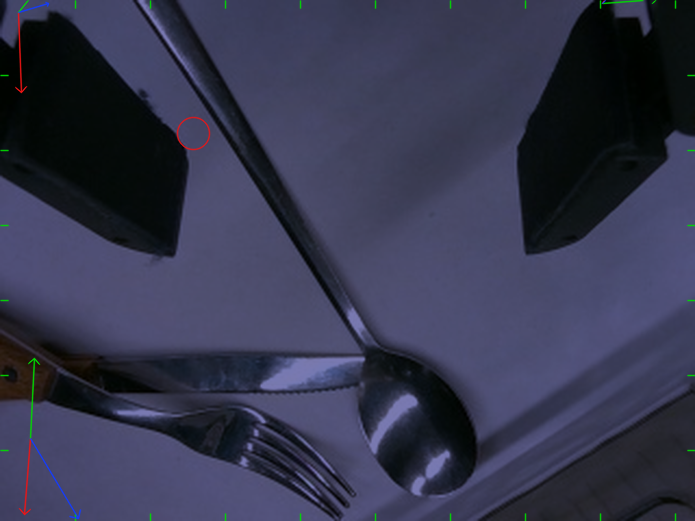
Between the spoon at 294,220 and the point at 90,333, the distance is 9 centimeters.
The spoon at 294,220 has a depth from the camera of 15 centimeters.
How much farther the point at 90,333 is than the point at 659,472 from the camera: 5 centimeters.
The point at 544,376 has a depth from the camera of 15 centimeters.
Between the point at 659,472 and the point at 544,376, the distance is 4 centimeters.
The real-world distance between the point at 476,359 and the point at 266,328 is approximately 7 centimeters.
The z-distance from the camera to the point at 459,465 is 15 centimeters.
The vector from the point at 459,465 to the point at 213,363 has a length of 9 centimeters.
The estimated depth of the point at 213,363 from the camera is 16 centimeters.
